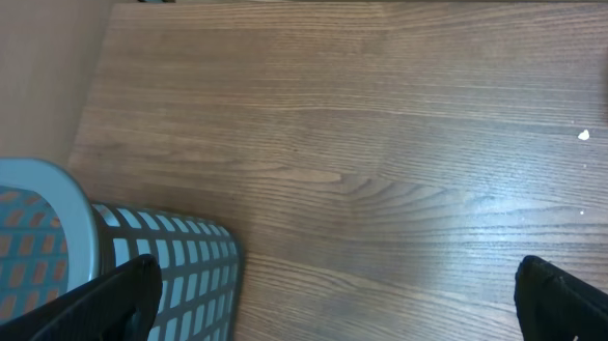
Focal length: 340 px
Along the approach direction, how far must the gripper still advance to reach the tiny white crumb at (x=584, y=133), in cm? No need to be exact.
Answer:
29 centimeters
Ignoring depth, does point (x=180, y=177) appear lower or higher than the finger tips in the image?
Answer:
higher
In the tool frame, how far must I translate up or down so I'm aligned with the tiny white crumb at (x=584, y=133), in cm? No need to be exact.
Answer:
8 centimeters down
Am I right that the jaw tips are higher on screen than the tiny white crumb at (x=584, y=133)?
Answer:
no
